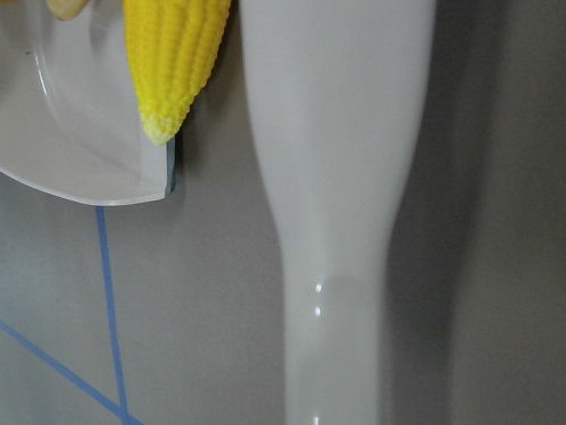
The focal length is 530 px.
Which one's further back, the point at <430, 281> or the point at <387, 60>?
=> the point at <430, 281>
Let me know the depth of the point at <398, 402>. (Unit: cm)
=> 21.4 cm
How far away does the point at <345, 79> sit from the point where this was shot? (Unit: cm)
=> 11.8 cm
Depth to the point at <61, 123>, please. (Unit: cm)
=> 32.0 cm
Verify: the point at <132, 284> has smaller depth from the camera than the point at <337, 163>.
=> no
